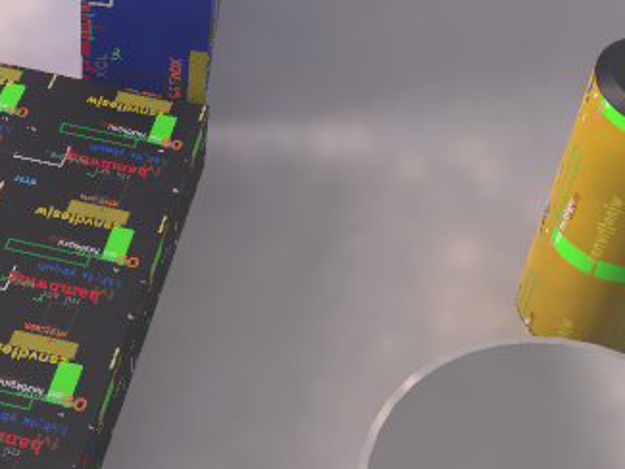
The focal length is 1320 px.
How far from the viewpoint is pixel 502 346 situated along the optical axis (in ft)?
1.610

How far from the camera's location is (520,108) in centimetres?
64.1

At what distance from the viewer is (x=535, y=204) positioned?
598 mm

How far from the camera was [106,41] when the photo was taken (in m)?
0.572

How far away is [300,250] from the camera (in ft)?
1.850

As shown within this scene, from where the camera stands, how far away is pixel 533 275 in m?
0.530
